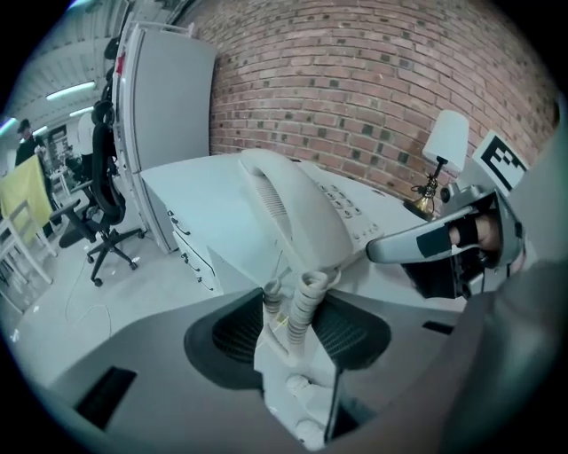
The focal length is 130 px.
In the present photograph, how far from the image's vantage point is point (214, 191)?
0.856ft

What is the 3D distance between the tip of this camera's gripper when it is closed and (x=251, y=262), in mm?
55

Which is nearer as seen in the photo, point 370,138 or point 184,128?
point 370,138

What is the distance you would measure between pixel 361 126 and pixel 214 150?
38.55 inches

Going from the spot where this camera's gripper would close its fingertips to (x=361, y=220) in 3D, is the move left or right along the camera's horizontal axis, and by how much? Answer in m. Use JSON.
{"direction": "right", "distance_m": 0.097}

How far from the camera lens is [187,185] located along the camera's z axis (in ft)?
0.870

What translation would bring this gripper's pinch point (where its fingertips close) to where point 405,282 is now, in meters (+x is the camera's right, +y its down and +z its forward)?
(0.162, 0.029, 0.034)

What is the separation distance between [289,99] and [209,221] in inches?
27.18

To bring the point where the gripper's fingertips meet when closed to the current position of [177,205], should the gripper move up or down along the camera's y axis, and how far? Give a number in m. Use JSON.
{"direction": "up", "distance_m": 0.088}

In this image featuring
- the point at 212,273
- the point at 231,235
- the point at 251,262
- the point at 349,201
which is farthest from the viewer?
the point at 212,273

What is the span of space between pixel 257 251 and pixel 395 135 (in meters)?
0.652

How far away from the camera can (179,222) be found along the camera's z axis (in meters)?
0.370

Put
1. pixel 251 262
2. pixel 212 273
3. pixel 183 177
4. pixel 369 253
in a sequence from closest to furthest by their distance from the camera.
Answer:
pixel 369 253 → pixel 251 262 → pixel 183 177 → pixel 212 273

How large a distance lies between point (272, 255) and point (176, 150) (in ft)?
3.052

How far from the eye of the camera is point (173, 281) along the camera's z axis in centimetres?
70.2

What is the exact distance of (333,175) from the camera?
0.550 meters

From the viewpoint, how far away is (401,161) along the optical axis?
419 millimetres

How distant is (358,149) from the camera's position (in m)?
0.486

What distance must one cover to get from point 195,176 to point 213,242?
0.273m

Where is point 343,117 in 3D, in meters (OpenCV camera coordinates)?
(0.246, -0.452, 0.450)

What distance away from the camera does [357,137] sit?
0.467m

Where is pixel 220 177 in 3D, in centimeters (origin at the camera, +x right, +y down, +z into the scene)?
(-17.3, -12.5, 32.7)

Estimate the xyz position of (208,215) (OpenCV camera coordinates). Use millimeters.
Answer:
(-119, -13, 190)

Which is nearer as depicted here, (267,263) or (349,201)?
(267,263)

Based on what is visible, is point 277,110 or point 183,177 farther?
point 277,110

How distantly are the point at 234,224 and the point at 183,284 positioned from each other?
88.5cm

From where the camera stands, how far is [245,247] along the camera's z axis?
15.4cm
